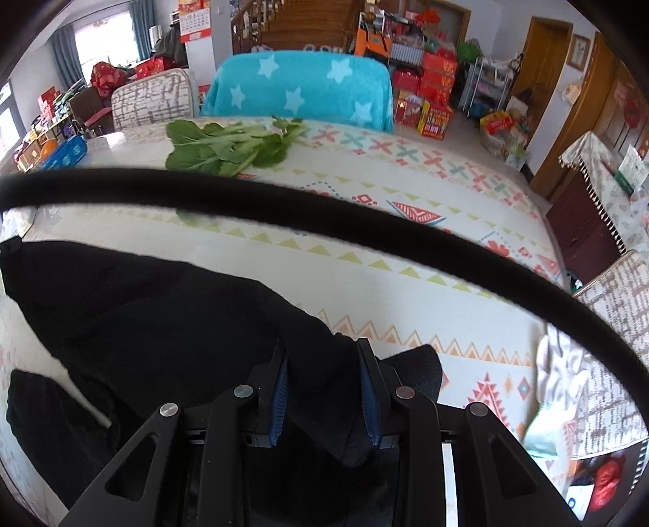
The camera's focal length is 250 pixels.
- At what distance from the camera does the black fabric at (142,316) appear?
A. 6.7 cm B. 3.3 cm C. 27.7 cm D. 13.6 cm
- D
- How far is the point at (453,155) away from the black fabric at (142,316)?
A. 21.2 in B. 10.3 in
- A
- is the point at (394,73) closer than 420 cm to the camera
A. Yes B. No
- A
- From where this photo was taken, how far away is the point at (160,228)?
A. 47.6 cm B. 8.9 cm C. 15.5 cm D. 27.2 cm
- D
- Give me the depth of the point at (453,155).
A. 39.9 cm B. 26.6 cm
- A
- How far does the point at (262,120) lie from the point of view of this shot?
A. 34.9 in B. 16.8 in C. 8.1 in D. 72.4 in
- B
